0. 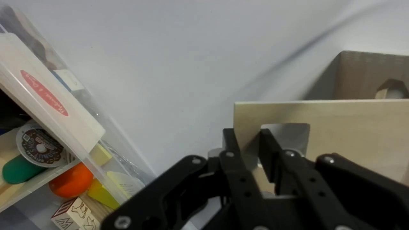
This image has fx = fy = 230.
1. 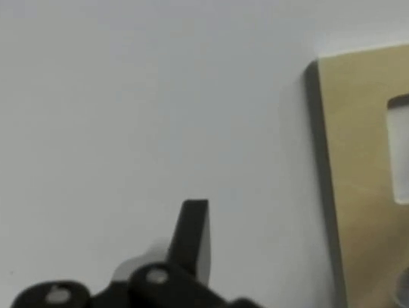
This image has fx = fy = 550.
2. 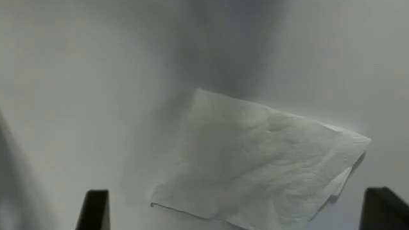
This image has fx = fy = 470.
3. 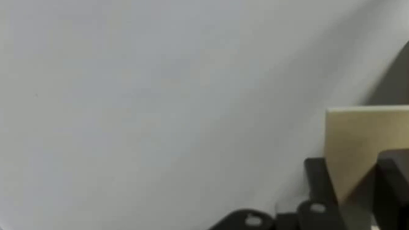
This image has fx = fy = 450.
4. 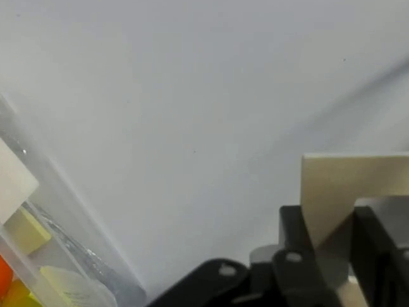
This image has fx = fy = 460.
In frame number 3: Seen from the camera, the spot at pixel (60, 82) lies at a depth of 296 mm.
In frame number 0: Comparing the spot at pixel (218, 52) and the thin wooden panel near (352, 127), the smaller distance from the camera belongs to the thin wooden panel near (352, 127).
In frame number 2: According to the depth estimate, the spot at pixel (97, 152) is 425 mm from the camera.
